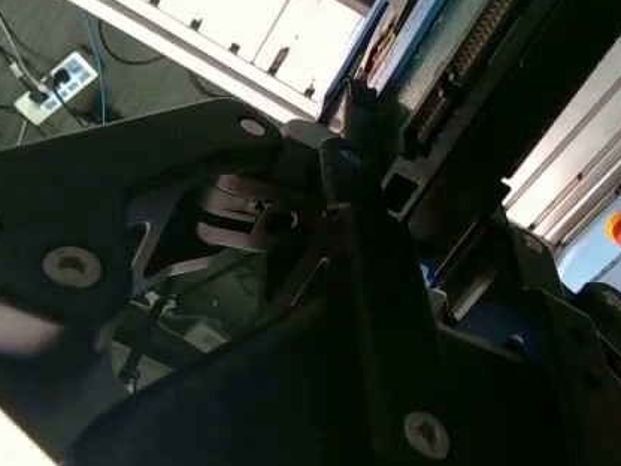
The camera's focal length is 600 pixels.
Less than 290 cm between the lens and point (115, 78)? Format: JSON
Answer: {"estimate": true}
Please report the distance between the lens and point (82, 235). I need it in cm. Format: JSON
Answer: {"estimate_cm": 7.7}
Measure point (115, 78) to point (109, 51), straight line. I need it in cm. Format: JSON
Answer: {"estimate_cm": 6.7}
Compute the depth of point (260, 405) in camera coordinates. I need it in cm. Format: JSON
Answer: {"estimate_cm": 6.9}
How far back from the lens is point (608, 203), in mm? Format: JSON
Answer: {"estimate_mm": 566}
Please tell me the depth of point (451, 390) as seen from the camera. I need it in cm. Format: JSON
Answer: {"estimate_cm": 7.3}
